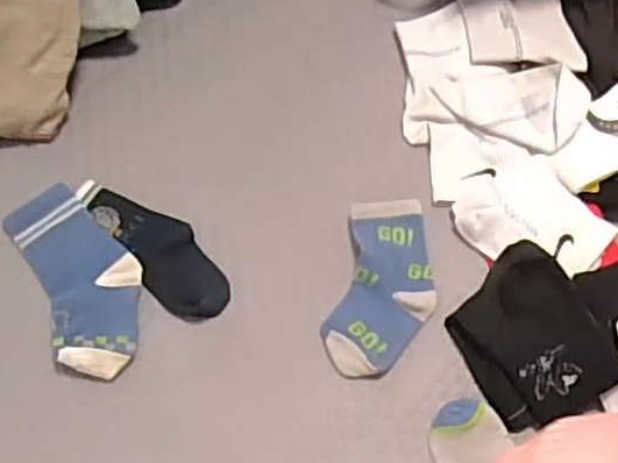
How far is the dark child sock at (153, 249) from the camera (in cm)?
63.9
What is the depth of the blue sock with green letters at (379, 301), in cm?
64.1
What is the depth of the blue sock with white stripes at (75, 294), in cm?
61.6
